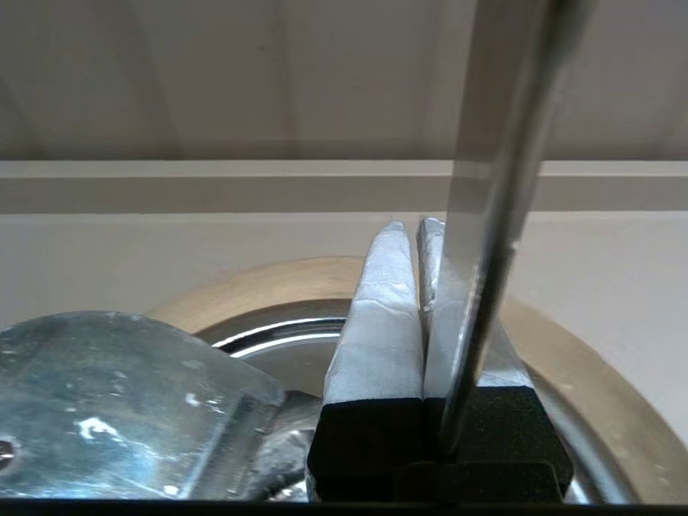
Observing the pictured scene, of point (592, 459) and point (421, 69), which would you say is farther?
point (421, 69)

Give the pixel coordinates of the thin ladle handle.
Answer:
(496, 180)

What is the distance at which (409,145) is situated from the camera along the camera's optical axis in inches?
11.19

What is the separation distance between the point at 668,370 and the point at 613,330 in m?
0.030

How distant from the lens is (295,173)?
0.276 metres

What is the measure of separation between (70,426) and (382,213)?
198 mm

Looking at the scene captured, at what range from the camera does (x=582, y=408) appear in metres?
0.194

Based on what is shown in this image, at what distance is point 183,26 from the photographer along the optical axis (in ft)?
0.775

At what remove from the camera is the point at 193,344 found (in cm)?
17.3

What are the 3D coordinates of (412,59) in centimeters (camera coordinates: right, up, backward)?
(3.6, 10.4, -24.3)

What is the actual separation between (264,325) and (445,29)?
0.566 ft

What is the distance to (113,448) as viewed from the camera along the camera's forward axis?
0.143 m

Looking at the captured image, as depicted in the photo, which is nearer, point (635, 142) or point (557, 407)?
point (557, 407)

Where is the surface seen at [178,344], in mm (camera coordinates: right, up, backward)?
(-59, -31, -170)

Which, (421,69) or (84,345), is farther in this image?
(421,69)

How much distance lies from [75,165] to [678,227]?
1.201 ft

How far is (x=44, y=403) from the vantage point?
0.144 metres

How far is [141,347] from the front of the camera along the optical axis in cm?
16.4
